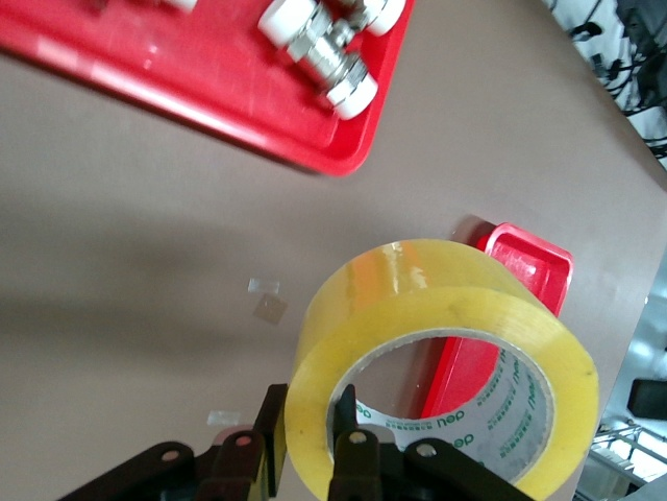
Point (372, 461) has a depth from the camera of 105 mm.
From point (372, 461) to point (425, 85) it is 418 mm.
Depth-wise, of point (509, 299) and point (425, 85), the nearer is point (509, 299).
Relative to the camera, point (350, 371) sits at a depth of 134 mm.
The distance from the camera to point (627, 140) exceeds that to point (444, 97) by 304 mm.
